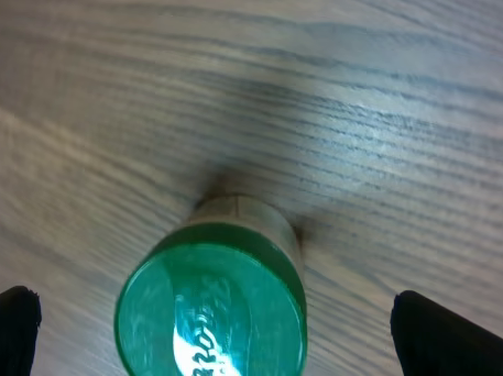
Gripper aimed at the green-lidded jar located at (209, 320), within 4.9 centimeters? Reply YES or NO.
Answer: YES
